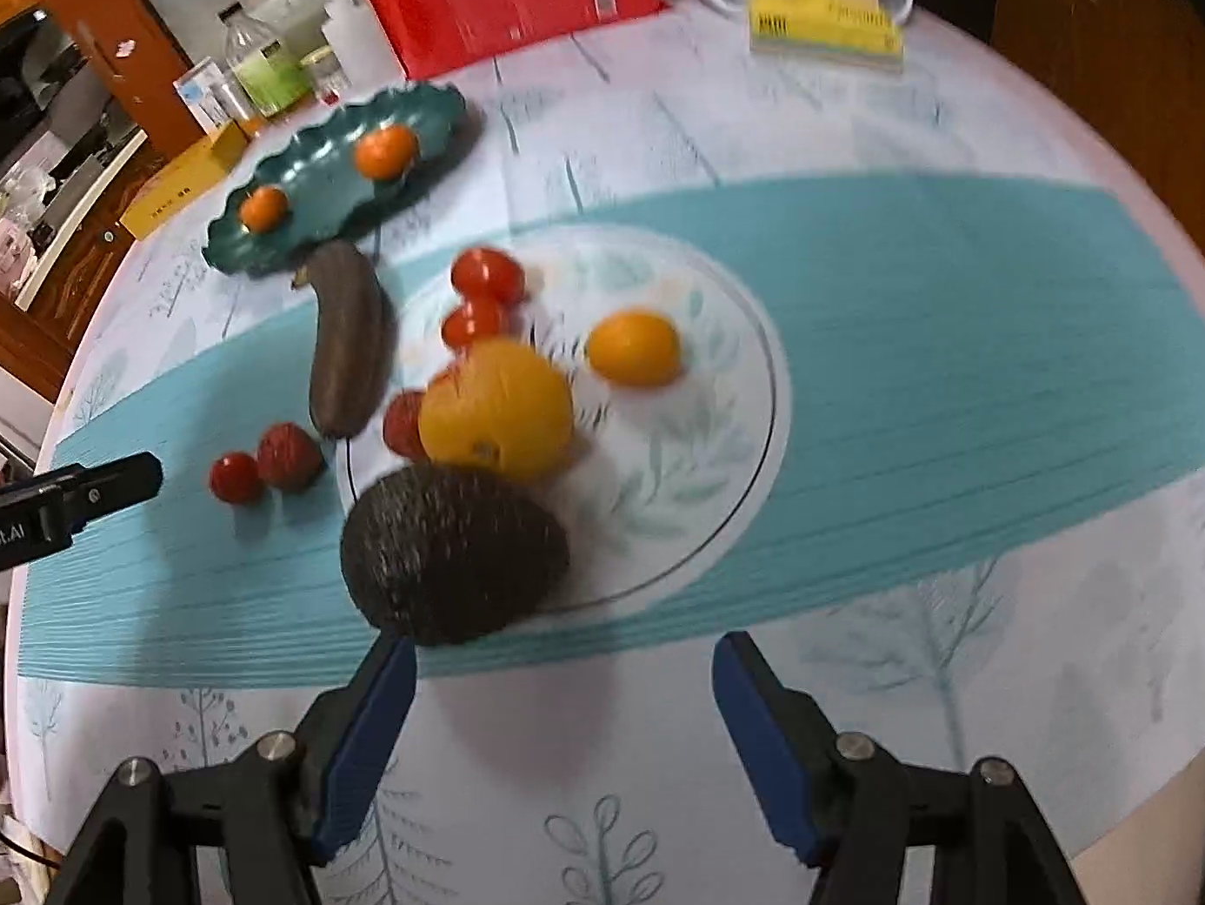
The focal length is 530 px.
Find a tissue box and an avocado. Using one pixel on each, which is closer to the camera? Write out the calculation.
Tissue box: pixel (206, 161), depth: about 43.0 cm
Avocado: pixel (448, 553), depth: about 14.8 cm
Compare the depths: 14.8 < 43.0
Closer to the camera: avocado
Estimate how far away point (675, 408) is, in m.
0.206
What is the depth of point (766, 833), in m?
0.140
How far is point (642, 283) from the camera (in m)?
0.235
